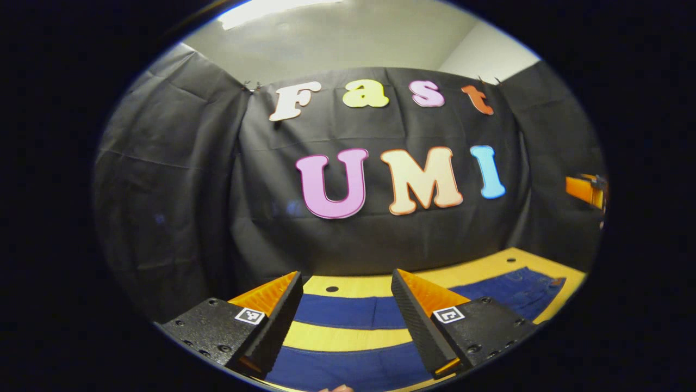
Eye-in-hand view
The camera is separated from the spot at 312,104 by 81 centimeters.
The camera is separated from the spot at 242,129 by 83 centimeters.
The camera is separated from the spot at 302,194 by 76 centimeters.
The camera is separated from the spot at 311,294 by 60 centimeters.
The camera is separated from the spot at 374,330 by 35 centimeters.
